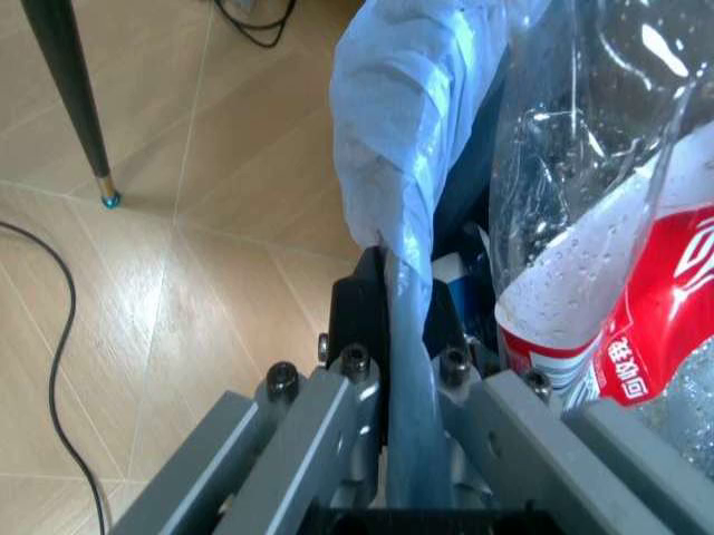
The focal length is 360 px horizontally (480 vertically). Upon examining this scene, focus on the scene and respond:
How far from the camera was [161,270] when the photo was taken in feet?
2.44

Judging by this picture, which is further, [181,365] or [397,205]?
[181,365]

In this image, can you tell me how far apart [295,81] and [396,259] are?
0.87 meters

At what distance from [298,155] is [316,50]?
221 millimetres

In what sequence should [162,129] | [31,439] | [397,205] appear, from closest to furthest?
[397,205]
[31,439]
[162,129]

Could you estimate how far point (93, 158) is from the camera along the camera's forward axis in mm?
596

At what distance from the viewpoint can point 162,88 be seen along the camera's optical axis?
0.79 metres

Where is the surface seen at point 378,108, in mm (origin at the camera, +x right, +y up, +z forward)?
(7, 44, 130)

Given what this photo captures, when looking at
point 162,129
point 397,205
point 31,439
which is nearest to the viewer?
point 397,205

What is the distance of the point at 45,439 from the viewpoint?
25.66 inches

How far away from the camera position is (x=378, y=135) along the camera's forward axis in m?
0.13

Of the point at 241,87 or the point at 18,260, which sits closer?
the point at 18,260

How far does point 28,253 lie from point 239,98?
1.542ft

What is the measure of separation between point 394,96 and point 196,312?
0.72m

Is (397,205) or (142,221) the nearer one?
(397,205)

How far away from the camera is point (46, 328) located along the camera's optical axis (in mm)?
668

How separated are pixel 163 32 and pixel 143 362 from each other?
0.54m

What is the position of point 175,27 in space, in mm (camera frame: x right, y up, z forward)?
(-414, 415, 816)

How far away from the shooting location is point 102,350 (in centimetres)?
69.3

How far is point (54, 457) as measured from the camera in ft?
2.15

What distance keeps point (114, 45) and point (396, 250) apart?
0.92 meters

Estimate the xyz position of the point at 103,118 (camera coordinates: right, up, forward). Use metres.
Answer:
(-0.529, 0.238, 0.745)

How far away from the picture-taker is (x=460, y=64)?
12.9cm
